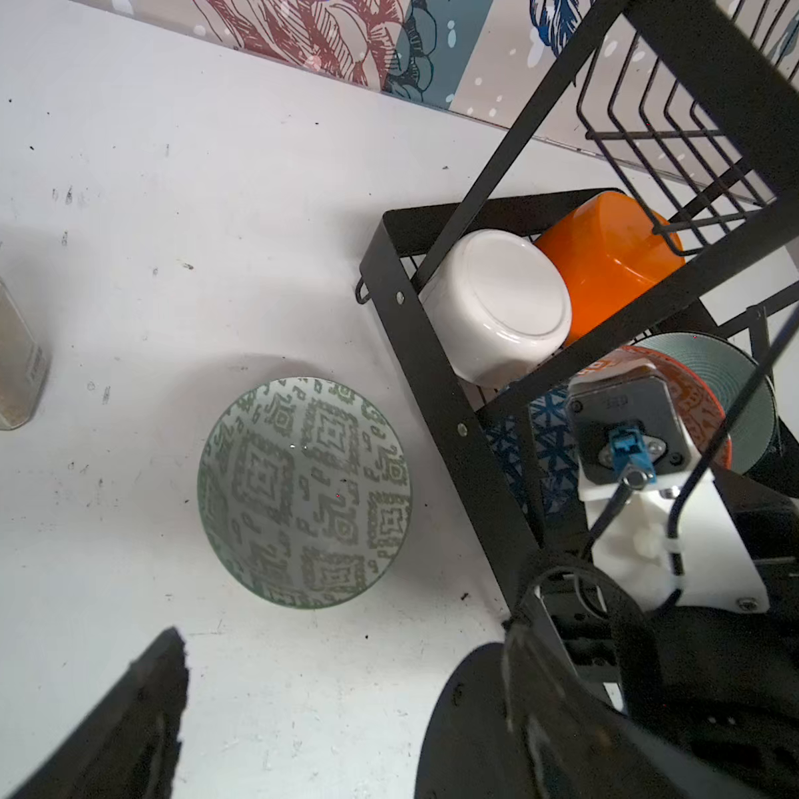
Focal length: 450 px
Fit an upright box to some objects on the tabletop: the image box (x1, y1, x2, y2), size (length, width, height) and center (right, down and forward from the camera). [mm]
green patterned bowl: [197, 378, 411, 609]; [116, 115, 49]; [-59, 53, 267] mm

